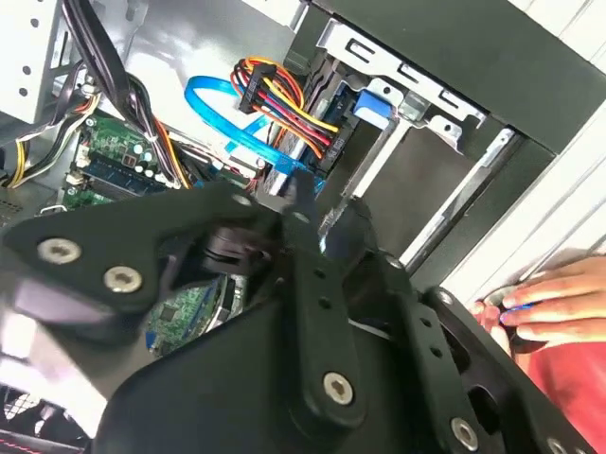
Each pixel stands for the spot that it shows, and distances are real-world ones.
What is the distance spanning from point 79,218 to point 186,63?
0.275 meters

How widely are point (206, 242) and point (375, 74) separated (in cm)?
10.6

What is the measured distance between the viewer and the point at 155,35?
0.297m

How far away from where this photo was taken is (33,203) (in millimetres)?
328

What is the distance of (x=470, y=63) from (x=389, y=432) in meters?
0.145

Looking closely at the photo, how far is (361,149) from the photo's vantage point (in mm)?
190

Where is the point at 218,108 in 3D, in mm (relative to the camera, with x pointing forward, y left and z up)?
(328, 73, 103)

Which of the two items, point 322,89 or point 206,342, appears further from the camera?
point 322,89

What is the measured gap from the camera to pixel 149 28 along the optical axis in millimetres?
295

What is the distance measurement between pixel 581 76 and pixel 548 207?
275 millimetres

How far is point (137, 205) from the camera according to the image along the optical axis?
86 millimetres

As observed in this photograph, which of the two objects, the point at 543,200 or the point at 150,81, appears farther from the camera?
the point at 543,200

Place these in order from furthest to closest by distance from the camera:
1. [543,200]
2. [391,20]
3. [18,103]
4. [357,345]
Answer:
[543,200]
[18,103]
[391,20]
[357,345]

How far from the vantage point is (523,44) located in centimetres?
15.0

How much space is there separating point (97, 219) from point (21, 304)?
2.1 cm

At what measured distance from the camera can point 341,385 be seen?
2.51 inches

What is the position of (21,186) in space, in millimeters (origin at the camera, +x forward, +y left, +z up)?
(336, 253, 35)

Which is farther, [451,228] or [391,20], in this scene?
[451,228]

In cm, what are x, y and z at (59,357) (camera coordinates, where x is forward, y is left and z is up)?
(6.2, 4.0, -2.2)

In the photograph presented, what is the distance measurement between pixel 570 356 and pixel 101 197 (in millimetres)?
689

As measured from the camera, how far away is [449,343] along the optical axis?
4.23 inches

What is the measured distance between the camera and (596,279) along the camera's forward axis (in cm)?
38.6

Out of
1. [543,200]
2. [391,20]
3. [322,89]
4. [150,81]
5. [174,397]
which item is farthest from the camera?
[543,200]
